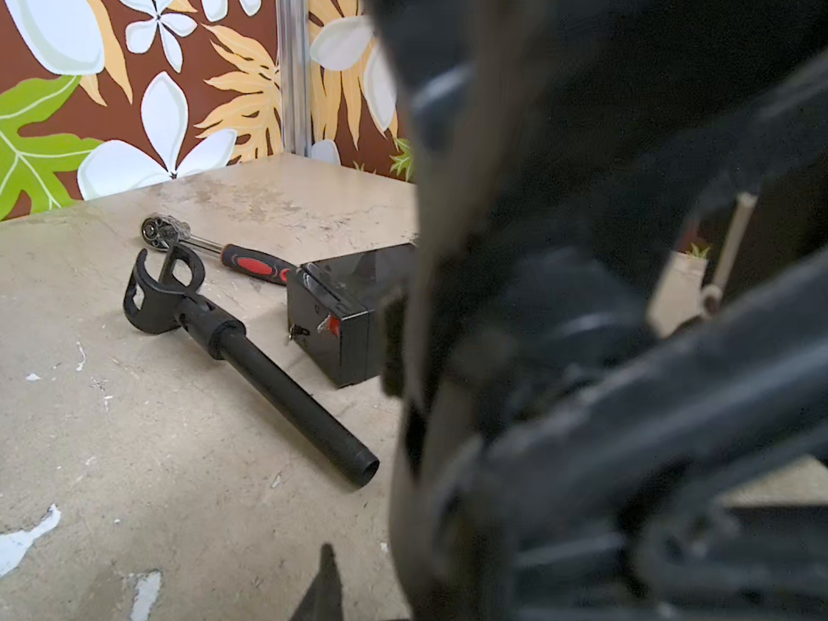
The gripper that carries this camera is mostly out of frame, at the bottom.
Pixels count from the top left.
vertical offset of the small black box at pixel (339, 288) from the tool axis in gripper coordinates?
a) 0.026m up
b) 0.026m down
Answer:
b) 0.026m down
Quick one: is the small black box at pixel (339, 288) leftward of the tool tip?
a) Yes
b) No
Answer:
a) Yes
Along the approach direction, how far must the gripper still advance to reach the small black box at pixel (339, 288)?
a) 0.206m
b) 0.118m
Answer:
a) 0.206m
